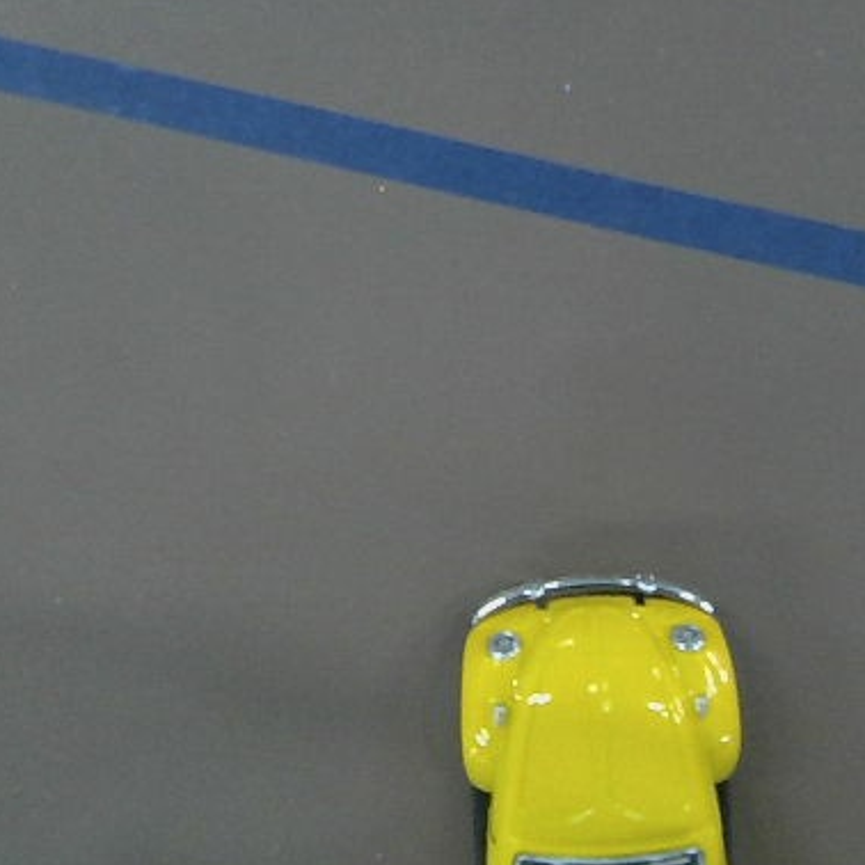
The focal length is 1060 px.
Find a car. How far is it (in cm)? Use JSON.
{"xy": [602, 701], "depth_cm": 16.3}
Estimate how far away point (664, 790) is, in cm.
15.6
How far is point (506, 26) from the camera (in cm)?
19.7
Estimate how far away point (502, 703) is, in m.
0.170
